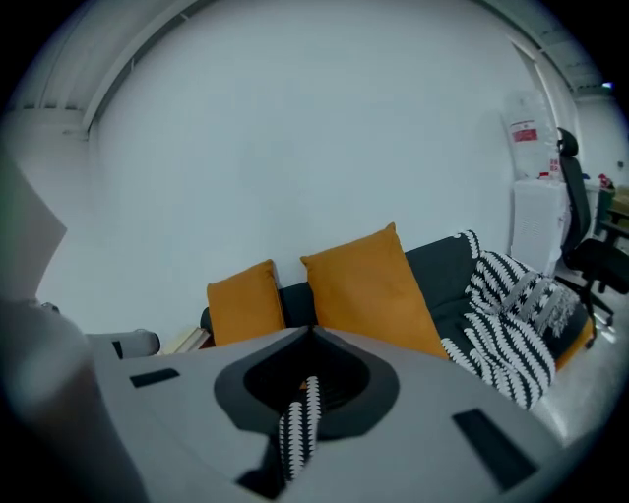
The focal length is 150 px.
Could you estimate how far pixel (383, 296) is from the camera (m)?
around 0.419 metres
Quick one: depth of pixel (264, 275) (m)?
around 0.570 metres
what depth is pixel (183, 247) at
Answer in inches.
around 25.2 inches
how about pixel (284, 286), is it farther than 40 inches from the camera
nope
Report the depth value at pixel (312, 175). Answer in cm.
around 50.8 centimetres
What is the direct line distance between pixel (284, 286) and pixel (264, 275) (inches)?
around 5.3 inches
